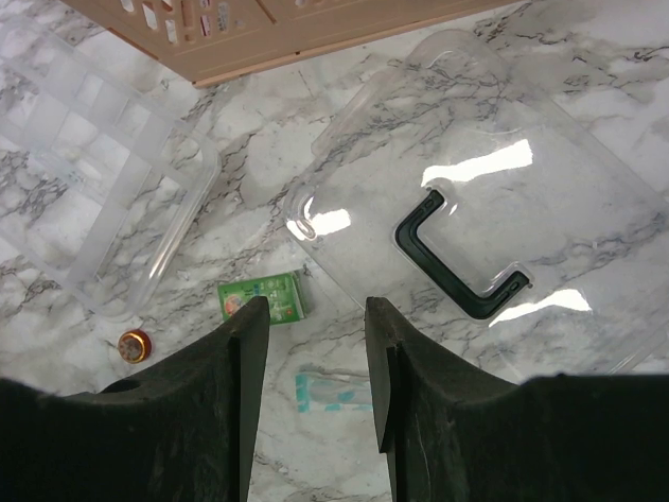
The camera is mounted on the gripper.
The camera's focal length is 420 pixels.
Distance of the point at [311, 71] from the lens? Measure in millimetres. 288mm.
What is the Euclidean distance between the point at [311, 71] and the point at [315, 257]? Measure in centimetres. 12.8cm.
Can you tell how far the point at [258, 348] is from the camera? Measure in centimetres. 12.0cm.
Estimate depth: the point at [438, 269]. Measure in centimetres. 25.5cm.
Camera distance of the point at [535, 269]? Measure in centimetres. 26.4cm.
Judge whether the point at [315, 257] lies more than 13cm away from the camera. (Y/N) Y.
